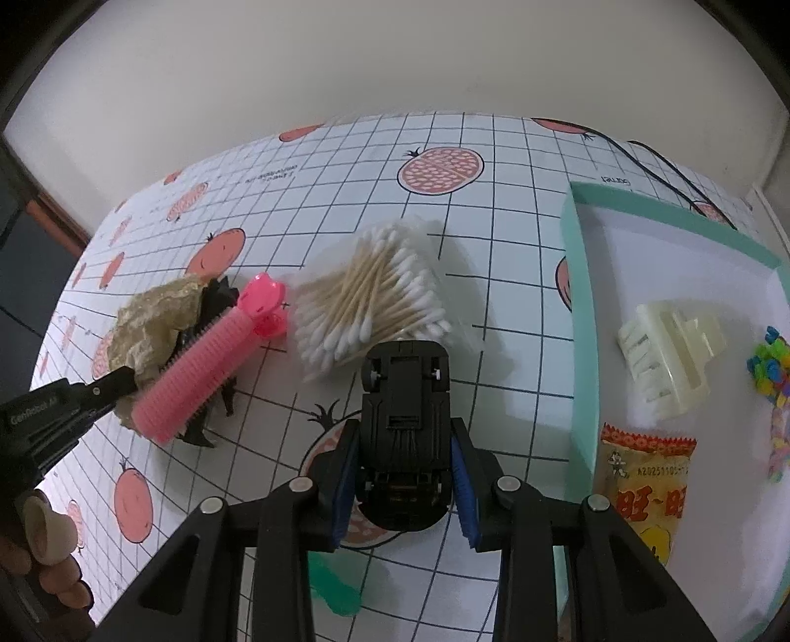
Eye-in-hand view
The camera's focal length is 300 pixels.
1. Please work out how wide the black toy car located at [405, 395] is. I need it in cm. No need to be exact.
About 3 centimeters.
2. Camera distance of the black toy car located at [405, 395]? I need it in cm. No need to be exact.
About 11 centimeters.
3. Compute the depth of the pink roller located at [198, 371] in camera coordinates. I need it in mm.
About 123 millimeters.
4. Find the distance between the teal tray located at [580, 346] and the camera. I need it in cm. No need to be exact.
About 12 centimeters.
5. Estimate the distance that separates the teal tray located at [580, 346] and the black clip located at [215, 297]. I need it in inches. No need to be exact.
About 8 inches.
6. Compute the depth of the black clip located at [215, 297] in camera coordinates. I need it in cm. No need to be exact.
About 16 centimeters.
